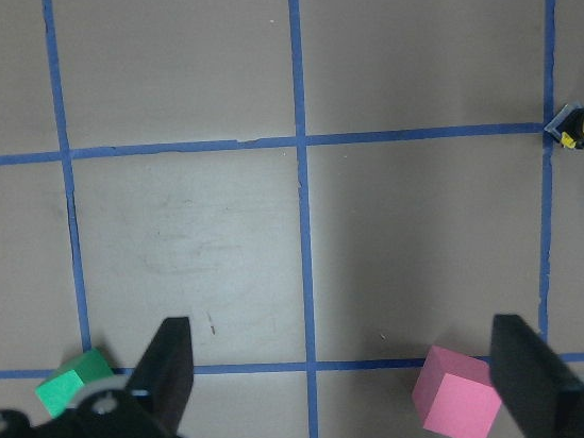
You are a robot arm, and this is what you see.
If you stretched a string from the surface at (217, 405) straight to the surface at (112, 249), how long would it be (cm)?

19.8 centimetres

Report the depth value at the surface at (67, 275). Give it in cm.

51.6 centimetres

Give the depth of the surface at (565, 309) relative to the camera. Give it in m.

0.494 metres

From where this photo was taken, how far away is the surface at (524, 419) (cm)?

11.8 centimetres

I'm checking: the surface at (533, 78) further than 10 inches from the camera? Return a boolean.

true

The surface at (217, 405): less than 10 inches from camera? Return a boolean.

false

